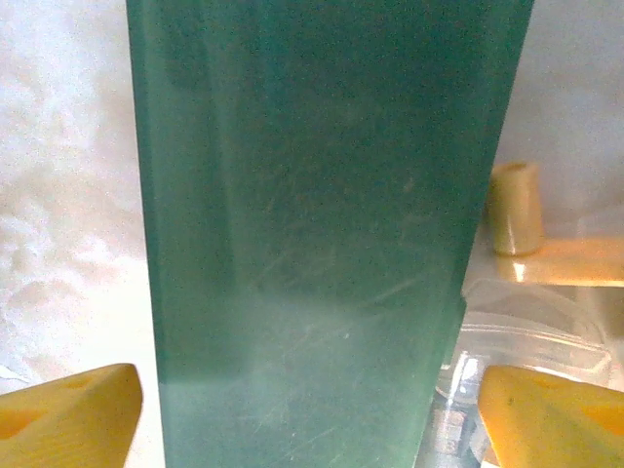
Prompt: Suppose the picture is shown in a mirror. Does the cream cylinder at (516, 209) then appear on the left?
(1) no
(2) yes
Response: 2

Prompt: Which way should the cream cylinder at (516, 209) slide to reach the nearer side edge of the photo, left or right?
(1) left
(2) right
Response: 2

